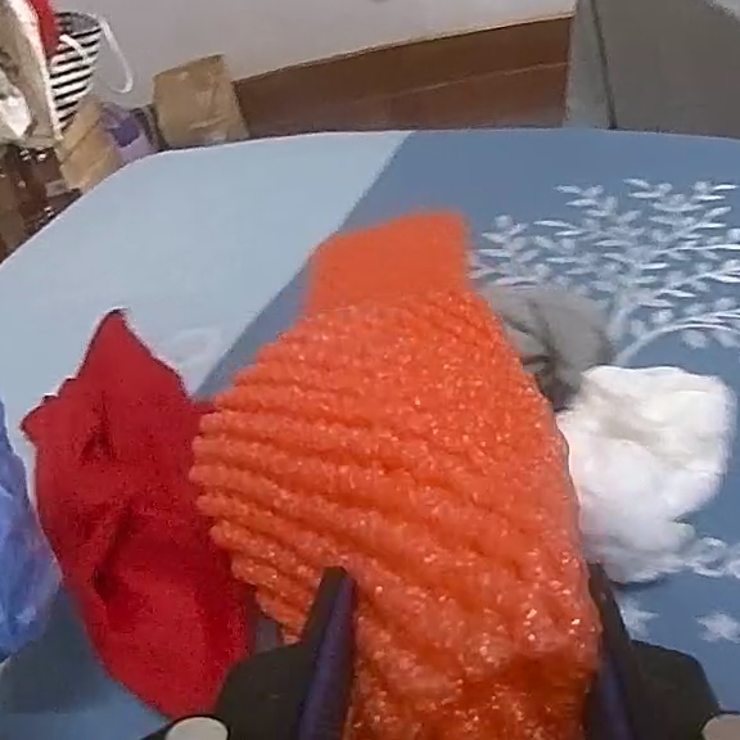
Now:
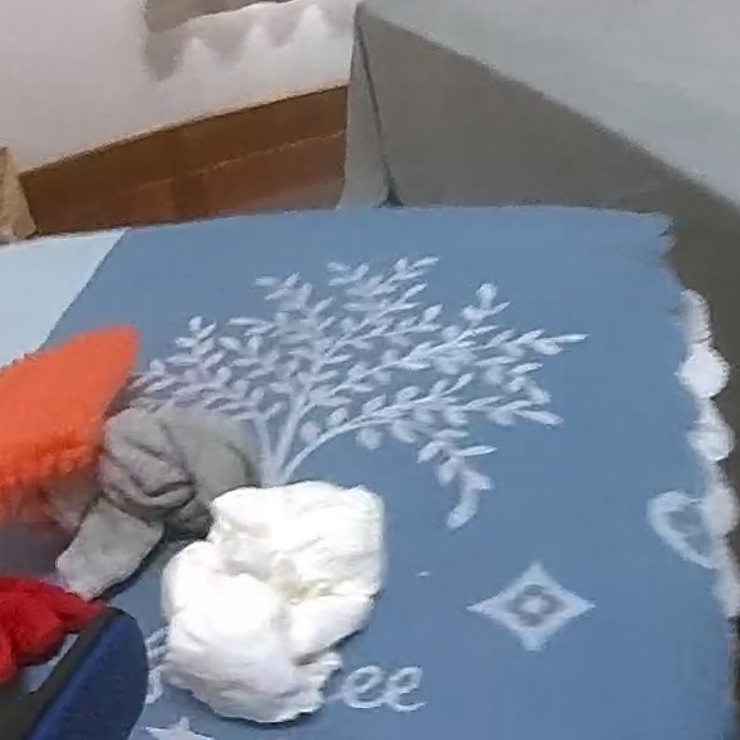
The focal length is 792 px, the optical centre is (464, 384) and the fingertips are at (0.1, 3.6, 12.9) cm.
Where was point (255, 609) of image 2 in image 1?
[639, 471]
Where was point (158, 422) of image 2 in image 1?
[526, 299]
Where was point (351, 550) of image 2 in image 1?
[707, 430]
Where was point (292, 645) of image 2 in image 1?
[666, 508]
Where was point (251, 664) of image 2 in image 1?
[633, 521]
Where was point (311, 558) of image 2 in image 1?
[676, 433]
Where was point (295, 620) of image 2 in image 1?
[665, 485]
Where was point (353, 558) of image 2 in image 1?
[707, 438]
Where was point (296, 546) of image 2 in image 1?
[665, 420]
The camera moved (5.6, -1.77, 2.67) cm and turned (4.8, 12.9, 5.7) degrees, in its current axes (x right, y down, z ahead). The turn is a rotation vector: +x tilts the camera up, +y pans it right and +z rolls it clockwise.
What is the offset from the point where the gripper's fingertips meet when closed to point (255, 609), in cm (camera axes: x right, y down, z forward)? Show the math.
Match in image 1: (639, 471)
Lens distortion: too large to triangulate
Depth ≈ 18.9 cm
Right of the camera ≈ -5.3 cm
Down from the camera ≈ 5.7 cm
Offset = (right, down, depth) − fingertips = (-5.3, 5.7, 18.9) − (0.1, 3.6, 12.9) = (-5.4, 2.1, 6.0) cm
If I closed now, would that point be between the fingertips? no
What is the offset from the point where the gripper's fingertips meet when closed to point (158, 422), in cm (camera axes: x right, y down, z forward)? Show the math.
Match in image 1: (526, 299)
Lens distortion: too large to triangulate
Depth ≈ 24.0 cm
Right of the camera ≈ -9.8 cm
Down from the camera ≈ 1.2 cm
Offset = (right, down, depth) − fingertips = (-9.8, 1.2, 24.0) − (0.1, 3.6, 12.9) = (-9.9, -2.4, 11.1) cm
If I closed now, would that point be between the fingertips? no
